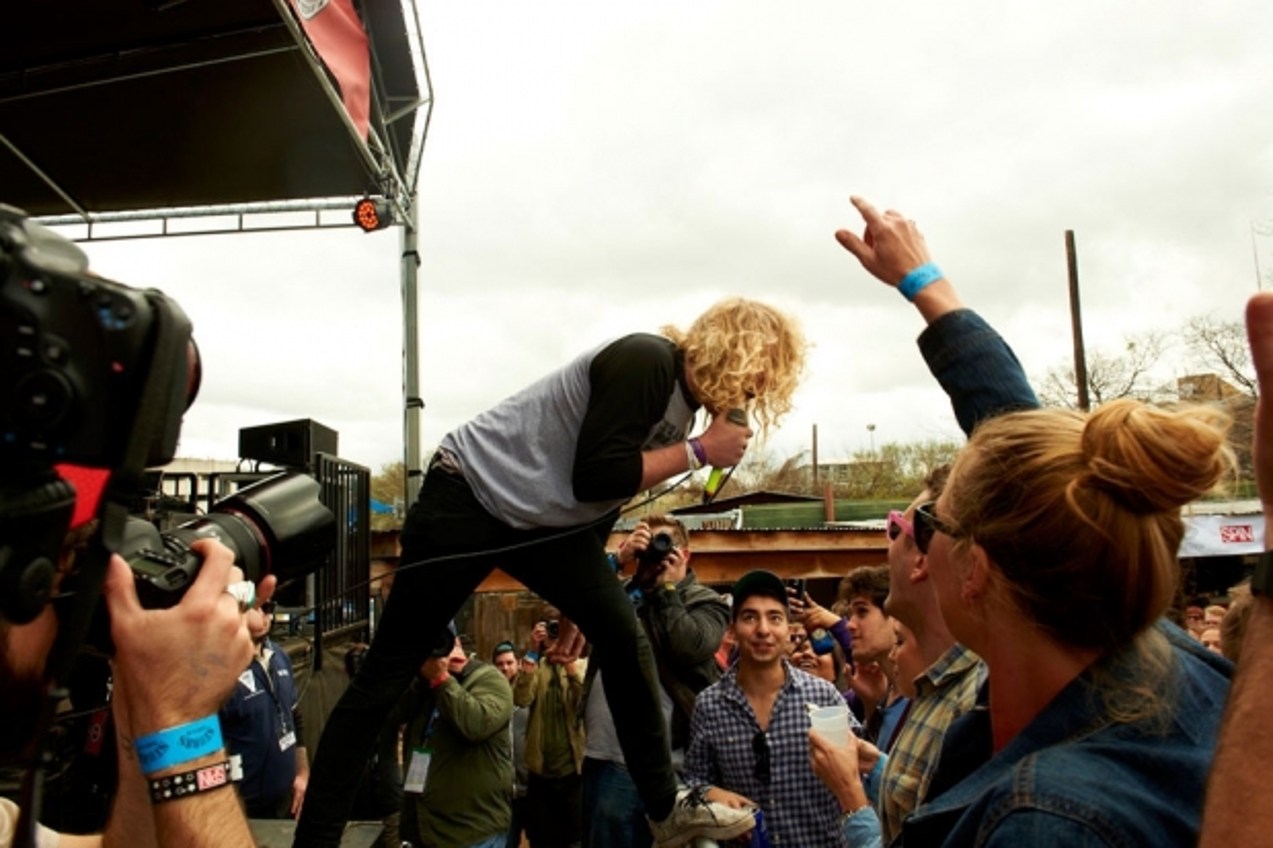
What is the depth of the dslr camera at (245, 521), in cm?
162.6
